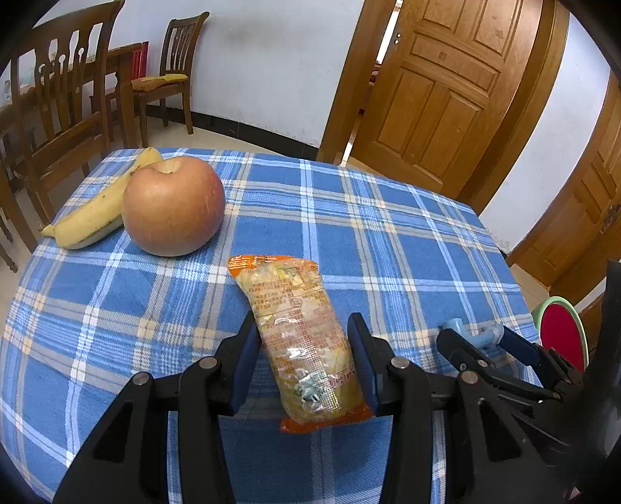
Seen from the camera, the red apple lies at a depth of 11.7 centimetres.
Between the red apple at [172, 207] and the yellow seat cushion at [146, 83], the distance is 150.2 centimetres.
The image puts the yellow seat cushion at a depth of 86.8 centimetres.
